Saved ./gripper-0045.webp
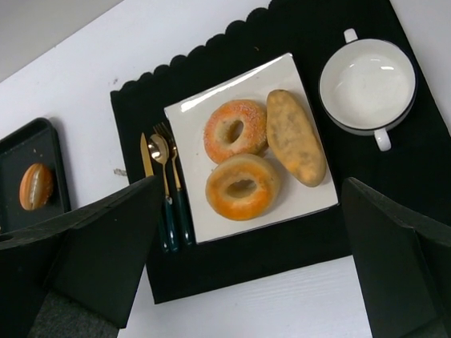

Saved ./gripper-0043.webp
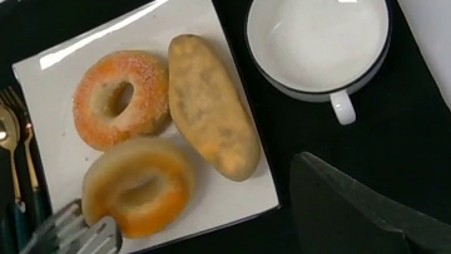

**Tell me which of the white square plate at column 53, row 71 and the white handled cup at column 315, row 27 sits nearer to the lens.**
the white handled cup

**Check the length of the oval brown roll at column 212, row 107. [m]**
0.128 meters

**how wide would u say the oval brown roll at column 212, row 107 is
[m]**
0.058 meters

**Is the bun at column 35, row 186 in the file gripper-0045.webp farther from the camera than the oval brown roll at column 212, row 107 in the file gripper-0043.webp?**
yep

